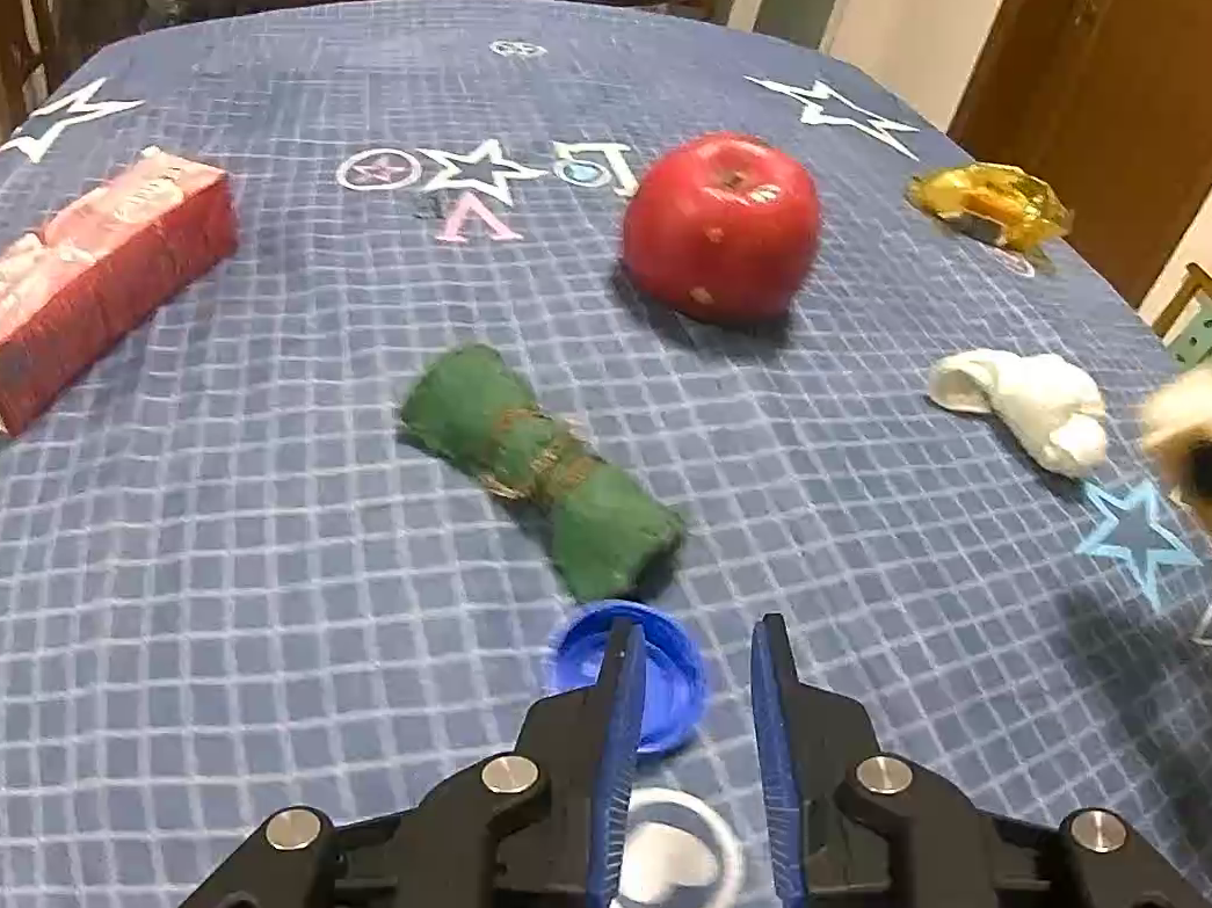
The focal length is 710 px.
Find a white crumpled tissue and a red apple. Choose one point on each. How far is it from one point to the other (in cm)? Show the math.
White crumpled tissue: pixel (1028, 396), depth ~ 28.5 cm
Red apple: pixel (723, 224), depth ~ 26.1 cm
Difference across the image ~ 14.7 cm
Depth difference = 28.5 - 26.1 = 2.4 cm
Total distance = sqrt(difference across the image**2 + depth difference**2) = sqrt(14.7**2 + 2.4**2) = 14.9 cm
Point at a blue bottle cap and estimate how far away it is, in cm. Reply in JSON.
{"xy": [667, 692], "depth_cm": 16.7}
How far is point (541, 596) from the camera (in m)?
0.196
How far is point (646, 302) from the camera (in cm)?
30.2
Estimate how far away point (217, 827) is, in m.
0.125
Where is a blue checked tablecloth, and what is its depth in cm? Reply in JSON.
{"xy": [232, 594], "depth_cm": 16.7}
